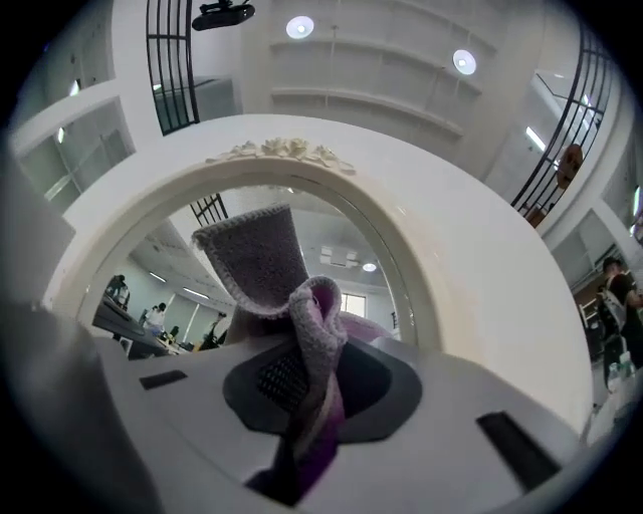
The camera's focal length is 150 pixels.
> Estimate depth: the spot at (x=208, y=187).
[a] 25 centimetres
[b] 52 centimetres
a
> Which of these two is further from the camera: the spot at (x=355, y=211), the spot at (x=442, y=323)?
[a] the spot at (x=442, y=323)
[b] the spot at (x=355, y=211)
b
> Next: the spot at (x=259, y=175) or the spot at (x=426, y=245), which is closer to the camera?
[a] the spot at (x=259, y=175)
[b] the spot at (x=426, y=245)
b
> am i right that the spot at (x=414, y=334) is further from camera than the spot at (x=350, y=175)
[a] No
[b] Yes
a
